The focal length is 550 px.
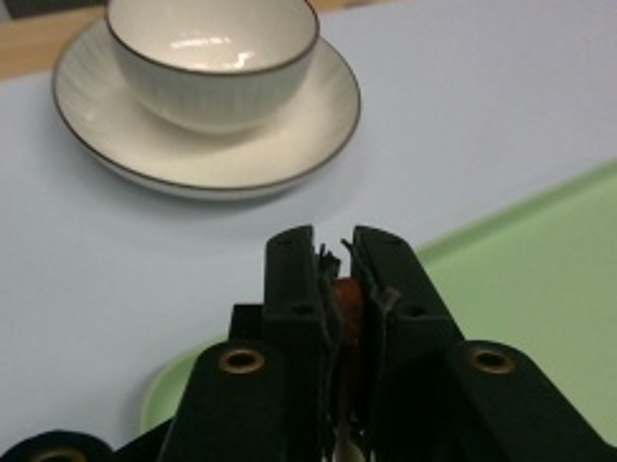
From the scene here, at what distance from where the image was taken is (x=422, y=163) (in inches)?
14.22

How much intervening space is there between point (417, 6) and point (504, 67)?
0.097 m

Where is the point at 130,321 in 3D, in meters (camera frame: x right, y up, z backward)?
(-0.084, -0.043, -0.253)

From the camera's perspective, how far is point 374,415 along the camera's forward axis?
0.084 metres

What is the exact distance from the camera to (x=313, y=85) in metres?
0.363

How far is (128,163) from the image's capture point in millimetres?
301

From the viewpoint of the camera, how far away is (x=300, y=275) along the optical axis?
91mm

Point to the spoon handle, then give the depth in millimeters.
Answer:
(349, 321), 91 millimeters

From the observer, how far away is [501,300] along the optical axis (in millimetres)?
297

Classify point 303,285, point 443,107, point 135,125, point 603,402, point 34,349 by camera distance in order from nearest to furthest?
point 303,285, point 34,349, point 603,402, point 135,125, point 443,107

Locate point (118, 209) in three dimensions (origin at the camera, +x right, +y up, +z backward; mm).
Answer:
(-103, 12, -293)

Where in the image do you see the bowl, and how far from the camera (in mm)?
(206, 39), 339 mm

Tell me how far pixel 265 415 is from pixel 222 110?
0.800ft

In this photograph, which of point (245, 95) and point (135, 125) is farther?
point (135, 125)

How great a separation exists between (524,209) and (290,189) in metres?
0.140

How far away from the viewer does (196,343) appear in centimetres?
25.3

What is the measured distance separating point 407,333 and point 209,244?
0.220 metres

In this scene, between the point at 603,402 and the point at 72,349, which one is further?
the point at 603,402

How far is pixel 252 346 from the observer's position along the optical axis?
0.075m
